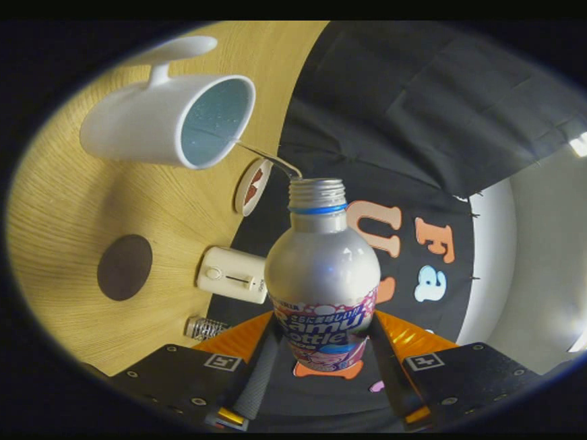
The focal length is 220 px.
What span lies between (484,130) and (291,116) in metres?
0.803

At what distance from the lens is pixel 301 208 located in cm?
10.3

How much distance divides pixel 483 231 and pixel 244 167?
5.051ft

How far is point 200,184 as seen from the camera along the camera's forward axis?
0.342m

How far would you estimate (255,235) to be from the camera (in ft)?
2.675

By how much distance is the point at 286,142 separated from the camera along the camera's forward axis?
0.935m

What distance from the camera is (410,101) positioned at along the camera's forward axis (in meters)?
0.599

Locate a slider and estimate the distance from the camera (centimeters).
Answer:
(249, 282), 48.8 centimeters

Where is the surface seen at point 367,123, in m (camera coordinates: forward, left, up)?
(0.754, -0.275, 0.440)

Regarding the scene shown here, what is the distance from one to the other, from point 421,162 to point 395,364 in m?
1.032

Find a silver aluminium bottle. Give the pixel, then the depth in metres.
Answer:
[321,274], 0.096 metres

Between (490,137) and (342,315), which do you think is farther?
(490,137)

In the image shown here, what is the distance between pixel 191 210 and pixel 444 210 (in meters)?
1.179

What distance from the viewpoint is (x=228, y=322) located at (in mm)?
710

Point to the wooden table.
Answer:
(64,207)

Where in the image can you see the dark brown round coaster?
(125,267)

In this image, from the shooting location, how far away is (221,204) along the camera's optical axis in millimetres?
491

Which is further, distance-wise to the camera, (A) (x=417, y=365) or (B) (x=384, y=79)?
(B) (x=384, y=79)

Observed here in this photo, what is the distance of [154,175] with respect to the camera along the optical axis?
0.209 meters

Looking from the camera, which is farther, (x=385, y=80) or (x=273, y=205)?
(x=273, y=205)

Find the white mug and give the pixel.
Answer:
[165,122]

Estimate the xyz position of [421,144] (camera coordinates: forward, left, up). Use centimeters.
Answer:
(76.9, -52.4, 38.1)
